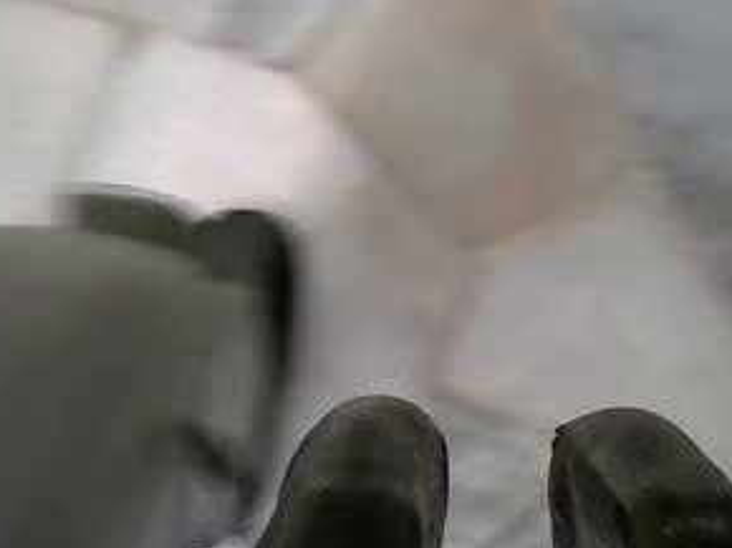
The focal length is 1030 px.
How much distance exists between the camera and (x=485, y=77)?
24.29 inches

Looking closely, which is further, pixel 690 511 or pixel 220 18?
pixel 220 18

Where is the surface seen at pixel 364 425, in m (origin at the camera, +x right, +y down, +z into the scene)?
(0.000, 0.014, 0.093)

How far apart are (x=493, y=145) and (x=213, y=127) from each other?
0.166 m

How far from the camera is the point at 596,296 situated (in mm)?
625

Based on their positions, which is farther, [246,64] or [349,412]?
[246,64]

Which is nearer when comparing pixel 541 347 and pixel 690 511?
pixel 690 511

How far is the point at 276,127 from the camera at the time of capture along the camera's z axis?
2.022ft

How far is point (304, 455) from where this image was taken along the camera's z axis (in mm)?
89

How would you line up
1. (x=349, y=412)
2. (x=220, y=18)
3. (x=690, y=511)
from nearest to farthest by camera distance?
(x=690, y=511)
(x=349, y=412)
(x=220, y=18)

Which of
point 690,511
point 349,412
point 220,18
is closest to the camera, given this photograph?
point 690,511

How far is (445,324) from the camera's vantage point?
624 millimetres

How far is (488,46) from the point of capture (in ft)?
2.020

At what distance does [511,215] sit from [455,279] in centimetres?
5.1

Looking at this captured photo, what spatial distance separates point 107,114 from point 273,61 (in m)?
0.102

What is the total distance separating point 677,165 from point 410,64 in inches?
6.82

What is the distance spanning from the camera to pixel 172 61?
613mm

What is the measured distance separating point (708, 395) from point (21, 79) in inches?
17.92

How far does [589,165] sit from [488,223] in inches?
2.77

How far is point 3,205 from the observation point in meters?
0.615

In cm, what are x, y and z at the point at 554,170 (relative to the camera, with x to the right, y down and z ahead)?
(11.3, -6.2, 62.1)

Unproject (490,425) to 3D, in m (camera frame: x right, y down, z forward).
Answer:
(0.078, 0.095, 0.630)

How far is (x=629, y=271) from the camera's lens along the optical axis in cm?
62.5
